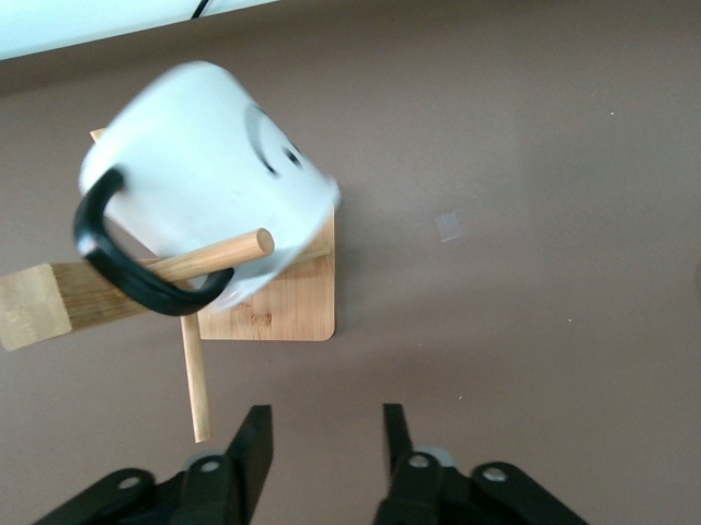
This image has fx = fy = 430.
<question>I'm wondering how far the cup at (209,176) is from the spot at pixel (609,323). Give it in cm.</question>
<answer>46.0 cm or so.</answer>
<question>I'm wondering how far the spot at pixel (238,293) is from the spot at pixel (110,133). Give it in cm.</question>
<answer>8.3 cm or so.</answer>
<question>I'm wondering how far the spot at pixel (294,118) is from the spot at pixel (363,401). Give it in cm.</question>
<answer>32.7 cm or so.</answer>
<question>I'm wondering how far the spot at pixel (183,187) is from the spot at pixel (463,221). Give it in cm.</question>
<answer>35.1 cm or so.</answer>
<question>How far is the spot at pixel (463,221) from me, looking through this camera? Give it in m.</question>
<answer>The depth is 0.467 m.</answer>
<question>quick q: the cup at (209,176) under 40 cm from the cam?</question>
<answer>Yes.</answer>
